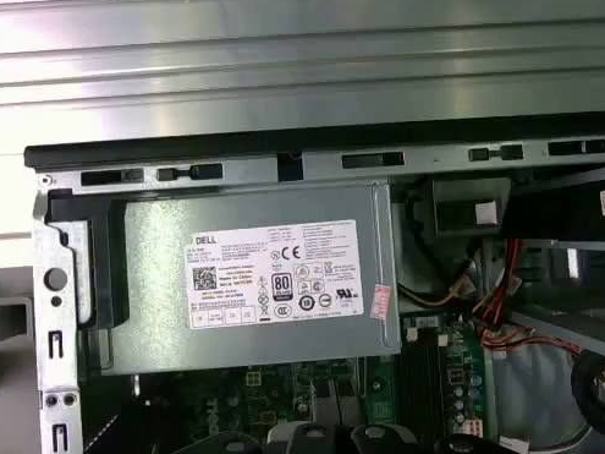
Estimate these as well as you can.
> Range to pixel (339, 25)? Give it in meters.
0.379 m
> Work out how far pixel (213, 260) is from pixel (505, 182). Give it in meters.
0.138 m
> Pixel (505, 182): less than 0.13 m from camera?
nope
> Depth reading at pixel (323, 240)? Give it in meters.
0.216 m
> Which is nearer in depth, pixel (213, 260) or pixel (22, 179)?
pixel (213, 260)
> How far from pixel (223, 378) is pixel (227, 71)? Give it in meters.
0.232 m
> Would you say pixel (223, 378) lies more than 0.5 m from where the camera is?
nope
